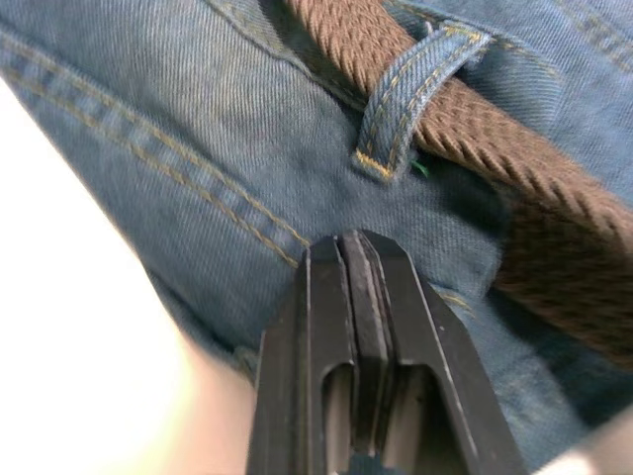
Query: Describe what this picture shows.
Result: A dark gripper is up against blue denim clothing with yellowish stitching and a brown braided belt threaded through a loop, with a bright white area at the left.
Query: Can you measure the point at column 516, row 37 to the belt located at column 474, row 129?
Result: My estimate is 0.046m.
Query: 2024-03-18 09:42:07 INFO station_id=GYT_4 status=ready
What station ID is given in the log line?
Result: GYT_4
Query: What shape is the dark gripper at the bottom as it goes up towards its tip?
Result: Tapered, narrowing towards the top
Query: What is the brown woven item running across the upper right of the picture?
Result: A belt
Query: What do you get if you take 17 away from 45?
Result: Taking 17 away from 45 leaves 28.
